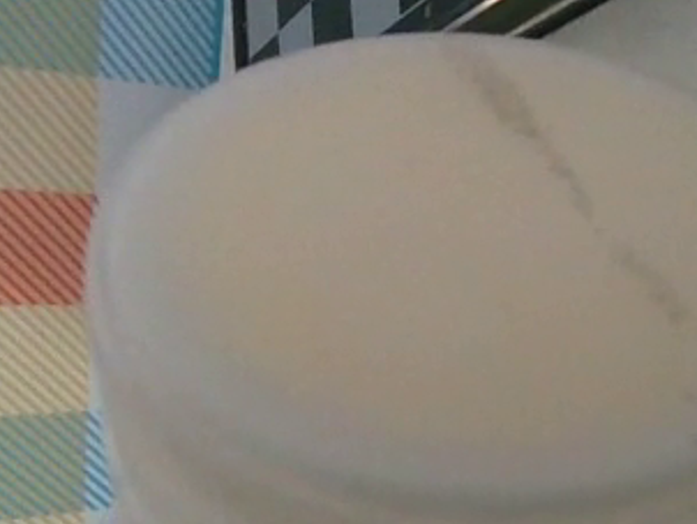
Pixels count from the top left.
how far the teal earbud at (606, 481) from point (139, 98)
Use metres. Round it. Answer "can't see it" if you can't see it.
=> can't see it
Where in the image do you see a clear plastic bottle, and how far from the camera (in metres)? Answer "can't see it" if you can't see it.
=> can't see it
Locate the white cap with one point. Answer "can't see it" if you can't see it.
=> (469, 335)
